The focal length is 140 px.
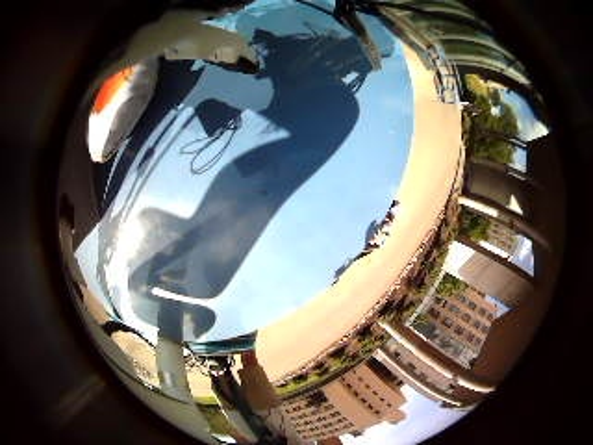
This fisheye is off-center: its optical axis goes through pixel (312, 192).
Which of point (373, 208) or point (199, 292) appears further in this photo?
point (373, 208)

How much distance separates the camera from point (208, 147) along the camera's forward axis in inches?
4.68

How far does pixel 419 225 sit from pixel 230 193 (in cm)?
378.7

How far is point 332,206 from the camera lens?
22.8cm

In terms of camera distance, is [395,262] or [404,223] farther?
[395,262]

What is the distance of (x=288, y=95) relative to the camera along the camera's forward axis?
0.455 ft

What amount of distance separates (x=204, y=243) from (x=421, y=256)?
5851 mm

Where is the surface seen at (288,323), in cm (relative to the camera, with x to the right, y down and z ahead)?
(-30.2, 159.6, 150.6)

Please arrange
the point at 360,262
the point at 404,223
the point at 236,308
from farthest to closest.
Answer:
the point at 404,223
the point at 360,262
the point at 236,308

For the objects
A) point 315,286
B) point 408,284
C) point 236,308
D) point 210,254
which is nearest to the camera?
point 210,254

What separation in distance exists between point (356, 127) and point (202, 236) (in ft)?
0.884

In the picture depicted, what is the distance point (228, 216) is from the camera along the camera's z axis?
152mm

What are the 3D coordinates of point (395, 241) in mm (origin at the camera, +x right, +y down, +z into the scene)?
(1538, 671, 2244)

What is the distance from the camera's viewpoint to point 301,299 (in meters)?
0.271

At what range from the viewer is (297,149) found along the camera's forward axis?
168 mm

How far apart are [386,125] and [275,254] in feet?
1.025

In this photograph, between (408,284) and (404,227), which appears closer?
(404,227)

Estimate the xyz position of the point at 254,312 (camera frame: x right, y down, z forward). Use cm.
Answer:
(-11.0, 21.2, 22.0)

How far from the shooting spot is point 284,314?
265 mm

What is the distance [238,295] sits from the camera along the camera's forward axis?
0.190 m

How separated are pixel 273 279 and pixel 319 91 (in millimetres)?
292

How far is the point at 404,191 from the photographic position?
6.259 ft

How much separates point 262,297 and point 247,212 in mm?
167
